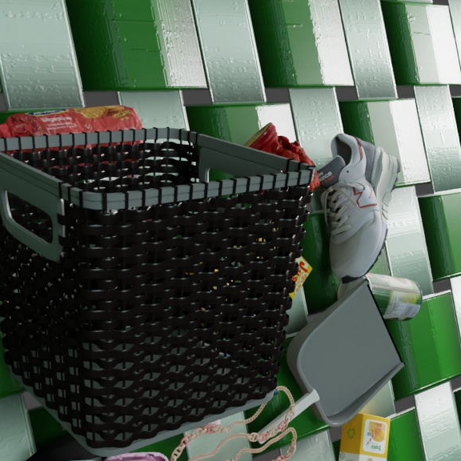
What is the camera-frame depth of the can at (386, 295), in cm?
110.6
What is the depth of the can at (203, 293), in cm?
92.9
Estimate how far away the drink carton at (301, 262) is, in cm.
100.6
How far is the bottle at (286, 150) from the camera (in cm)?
99.8
